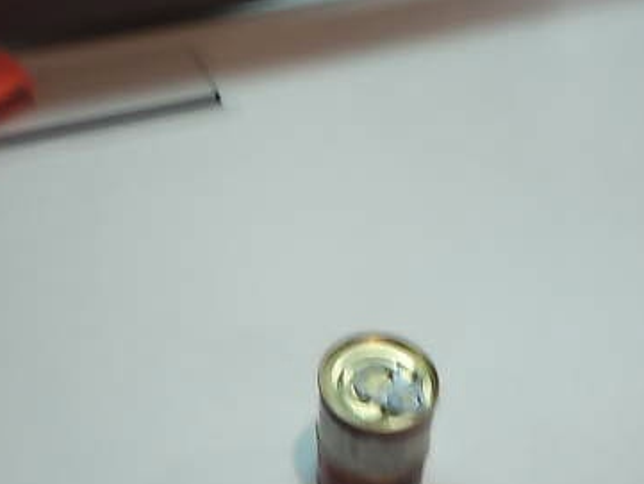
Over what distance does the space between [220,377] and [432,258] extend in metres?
0.163

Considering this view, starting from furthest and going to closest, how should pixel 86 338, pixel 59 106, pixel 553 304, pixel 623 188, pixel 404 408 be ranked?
pixel 59 106
pixel 623 188
pixel 553 304
pixel 86 338
pixel 404 408

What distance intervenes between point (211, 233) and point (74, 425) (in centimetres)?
16.5

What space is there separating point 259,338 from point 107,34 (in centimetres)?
39.3

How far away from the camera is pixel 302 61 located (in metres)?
0.707

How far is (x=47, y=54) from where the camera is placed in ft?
2.310

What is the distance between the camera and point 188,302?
488mm

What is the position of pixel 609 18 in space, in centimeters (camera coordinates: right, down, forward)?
(26.7, -20.8, 77.8)

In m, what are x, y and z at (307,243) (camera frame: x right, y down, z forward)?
(-0.009, 0.001, 0.531)

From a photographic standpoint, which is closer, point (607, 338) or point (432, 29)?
point (607, 338)

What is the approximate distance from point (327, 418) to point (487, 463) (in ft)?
0.347

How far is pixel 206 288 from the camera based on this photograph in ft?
1.632

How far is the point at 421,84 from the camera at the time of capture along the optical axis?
0.684 m

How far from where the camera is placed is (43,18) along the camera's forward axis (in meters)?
0.682

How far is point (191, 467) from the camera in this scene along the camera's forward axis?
0.403 meters

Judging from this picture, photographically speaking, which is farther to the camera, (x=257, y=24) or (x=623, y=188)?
(x=257, y=24)

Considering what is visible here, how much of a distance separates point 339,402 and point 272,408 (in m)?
0.093

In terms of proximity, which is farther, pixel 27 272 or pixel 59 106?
pixel 59 106

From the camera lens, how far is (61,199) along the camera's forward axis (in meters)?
0.558

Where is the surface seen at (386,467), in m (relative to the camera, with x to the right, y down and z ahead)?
(0.028, 0.098, 0.353)

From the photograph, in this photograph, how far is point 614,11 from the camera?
0.788 m

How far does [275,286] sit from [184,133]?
18.2 centimetres

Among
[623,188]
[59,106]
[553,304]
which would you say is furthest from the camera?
[59,106]
